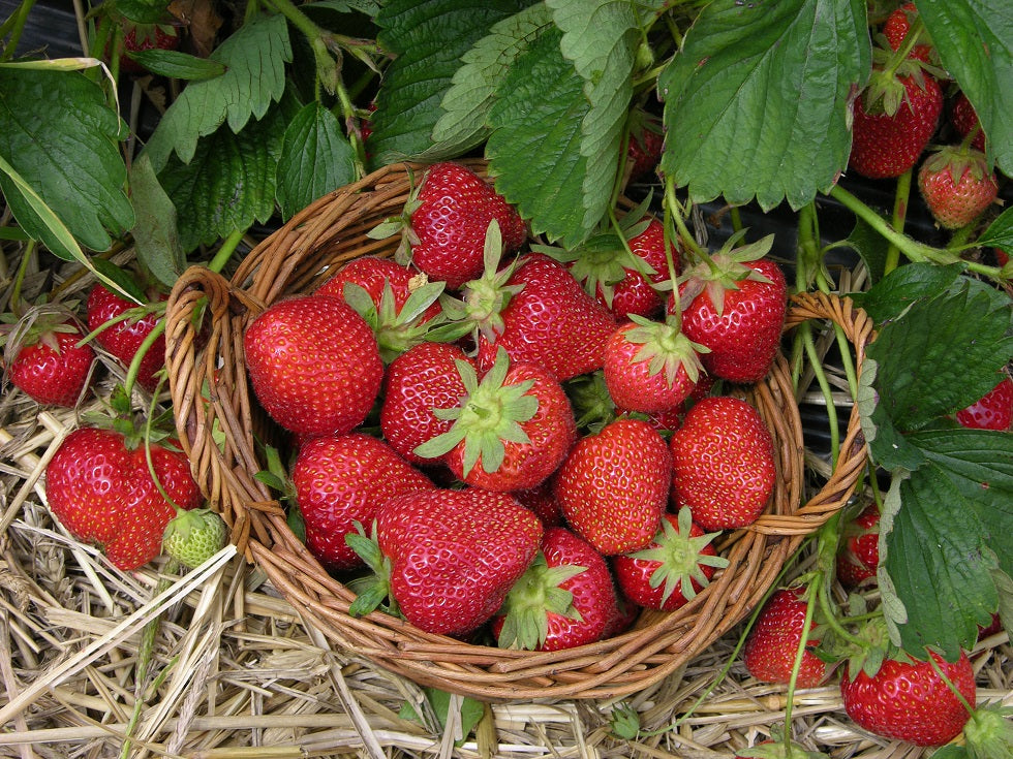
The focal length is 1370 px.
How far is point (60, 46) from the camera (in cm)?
44.6
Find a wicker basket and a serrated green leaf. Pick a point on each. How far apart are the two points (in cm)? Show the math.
Wicker basket: pixel (389, 638), depth ≈ 34.6 cm
Serrated green leaf: pixel (542, 141), depth ≈ 37.3 cm
Offset in the image plane ≈ 13.7 cm
Depth offset = 37.3 - 34.6 = 2.7 cm
Straight-line distance = √(offset in the image plane² + depth offset²) = √(13.7² + 2.7²) = 14.0 cm
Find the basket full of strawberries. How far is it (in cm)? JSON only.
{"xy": [502, 435], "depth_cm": 35.3}
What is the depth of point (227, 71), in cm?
40.1
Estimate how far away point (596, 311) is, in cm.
38.8
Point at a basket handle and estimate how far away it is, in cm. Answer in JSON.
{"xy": [217, 400], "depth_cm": 36.3}
